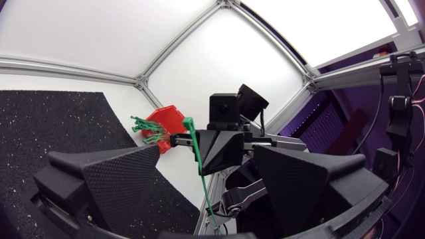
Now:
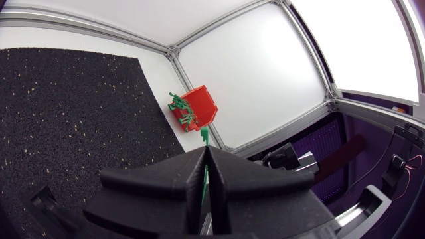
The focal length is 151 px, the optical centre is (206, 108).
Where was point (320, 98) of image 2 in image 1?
[298, 84]
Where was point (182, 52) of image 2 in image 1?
[150, 79]
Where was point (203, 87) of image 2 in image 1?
[172, 107]
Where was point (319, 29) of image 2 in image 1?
[272, 15]
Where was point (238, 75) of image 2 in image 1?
[206, 87]
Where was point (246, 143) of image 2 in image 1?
hidden
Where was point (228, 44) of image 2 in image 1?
[190, 60]
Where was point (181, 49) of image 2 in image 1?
[148, 77]
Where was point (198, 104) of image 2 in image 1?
[173, 125]
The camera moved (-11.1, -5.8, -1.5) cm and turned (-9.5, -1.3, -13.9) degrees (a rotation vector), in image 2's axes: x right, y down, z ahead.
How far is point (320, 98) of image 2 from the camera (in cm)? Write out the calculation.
Match in image 1: (298, 84)
Lens distortion: too large to triangulate
Depth ≈ 70.7 cm
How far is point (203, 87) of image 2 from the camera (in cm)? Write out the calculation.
Match in image 1: (172, 107)
Lens distortion: small
Corrected for the turn = (172, 107) rotated by (9.5, 1.3, 13.9) degrees = (179, 74)
Parallax in x = 179 - 203 = -24 px
Pixels from centre = 179 - 206 = -27 px
Depth = (focal length × move right - pixels from centre × move ahead) / parallax = (151 × (-11.1) - (-27) × (-1.5)) / (-24) = (-1676.1 - 40.5) / (-24) = -1716.6 / (-24) = 71.5 cm
